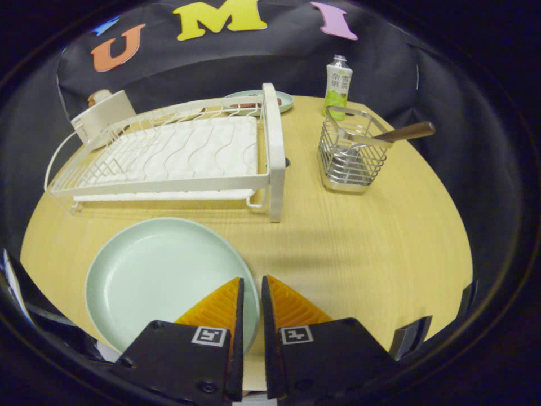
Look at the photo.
Need depth of the plate seen at <156, 276> from the camera.
1. 14.6 centimetres
2. 23.3 centimetres
1. 14.6 centimetres
distance from camera to the dish rack seen at <178, 152>?
1. 28.9 centimetres
2. 18.8 centimetres
1. 28.9 centimetres
what's the real distance the plate seen at <156, 276> to the dish rack seen at <178, 152>
1. 44.2 centimetres
2. 24.7 centimetres
3. 13.8 centimetres
4. 79.2 centimetres
2. 24.7 centimetres
From the camera, how far is the desk seen at <365, 248>?
1. 18.1 centimetres
2. 36.6 centimetres
3. 150.6 centimetres
4. 74.3 centimetres
1. 18.1 centimetres
